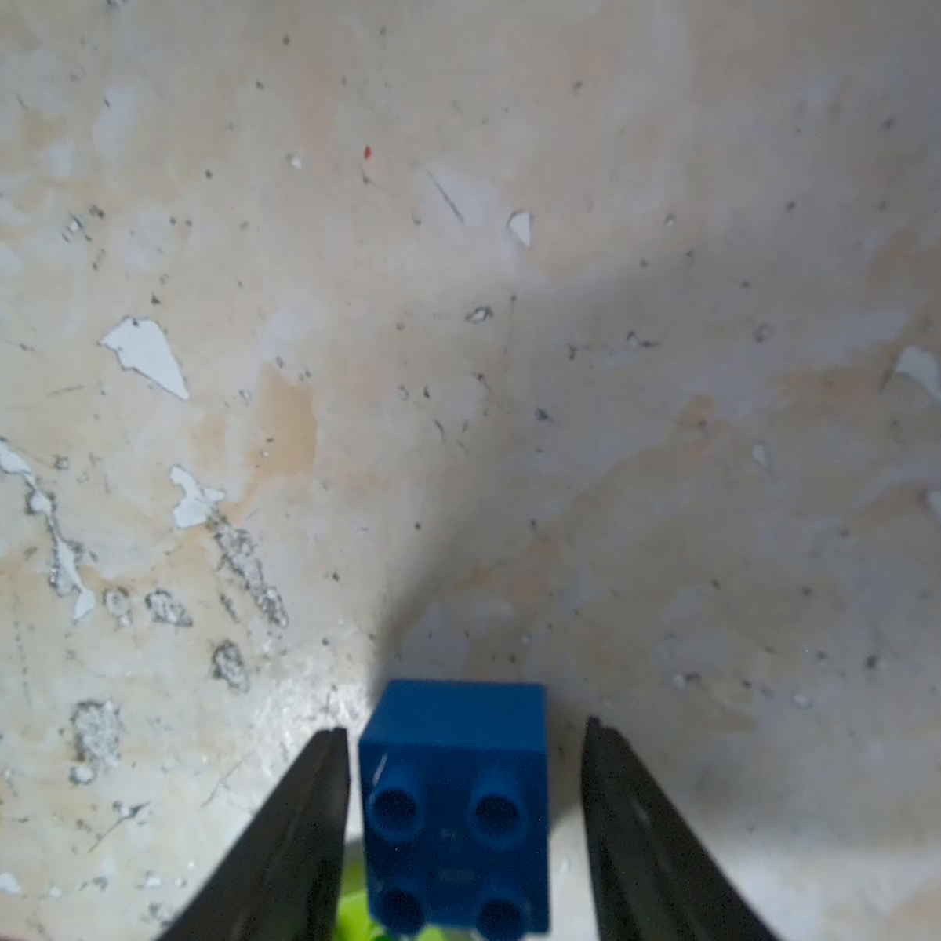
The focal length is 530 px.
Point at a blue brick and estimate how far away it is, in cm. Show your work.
Position in the image: (454, 739)
Endpoints: (363, 811), (547, 809)
Size in the image = √((547 - 363)² + (811 - 809)²) = 184 px
True size ≈ 2.8 cm
Depth = focal length × true size / size in the image = 530 × 2.8 / 184 = 8.1 cm
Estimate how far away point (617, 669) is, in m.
0.099
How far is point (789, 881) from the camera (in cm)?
9.9
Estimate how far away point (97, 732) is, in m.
0.118
